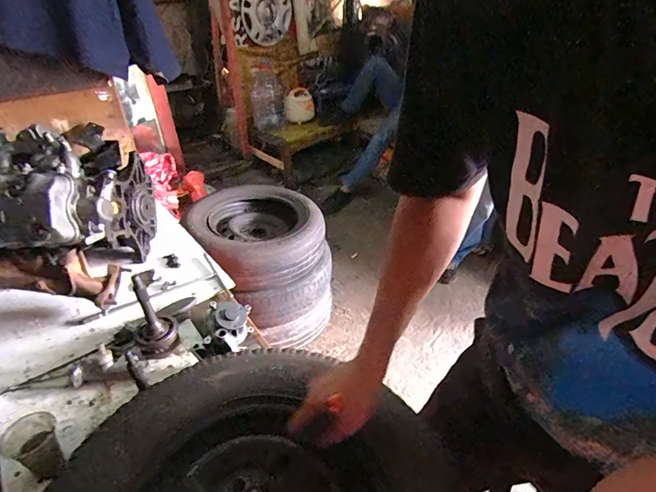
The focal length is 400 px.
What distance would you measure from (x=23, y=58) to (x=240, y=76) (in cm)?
178.7

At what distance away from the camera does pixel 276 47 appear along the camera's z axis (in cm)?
266.1

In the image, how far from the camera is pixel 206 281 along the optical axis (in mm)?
975

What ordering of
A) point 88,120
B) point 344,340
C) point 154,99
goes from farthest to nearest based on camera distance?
point 154,99 > point 344,340 > point 88,120

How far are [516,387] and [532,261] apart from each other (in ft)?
0.527

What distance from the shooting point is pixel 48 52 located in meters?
1.080

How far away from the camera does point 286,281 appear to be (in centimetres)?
135.0

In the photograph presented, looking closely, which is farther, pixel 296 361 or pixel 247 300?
pixel 247 300

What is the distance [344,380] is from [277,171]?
230.5 centimetres

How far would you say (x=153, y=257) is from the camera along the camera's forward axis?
1.042 m

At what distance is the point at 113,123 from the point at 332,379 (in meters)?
1.052

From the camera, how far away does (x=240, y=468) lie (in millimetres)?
515

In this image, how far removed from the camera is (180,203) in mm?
2212

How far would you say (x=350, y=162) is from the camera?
114.78 inches

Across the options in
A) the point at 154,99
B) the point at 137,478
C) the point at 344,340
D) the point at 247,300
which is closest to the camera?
the point at 137,478

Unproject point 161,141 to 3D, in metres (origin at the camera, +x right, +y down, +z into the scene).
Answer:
(-1.062, -0.665, 2.550)

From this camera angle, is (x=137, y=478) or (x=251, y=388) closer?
(x=137, y=478)

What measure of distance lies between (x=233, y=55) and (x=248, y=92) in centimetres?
23.7

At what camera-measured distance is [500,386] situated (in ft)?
1.837

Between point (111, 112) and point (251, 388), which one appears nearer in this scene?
point (251, 388)

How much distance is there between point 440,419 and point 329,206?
2.306 m

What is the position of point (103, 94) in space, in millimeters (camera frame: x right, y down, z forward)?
(-636, -429, 1130)

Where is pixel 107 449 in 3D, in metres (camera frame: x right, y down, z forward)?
(-0.284, 0.261, 0.513)
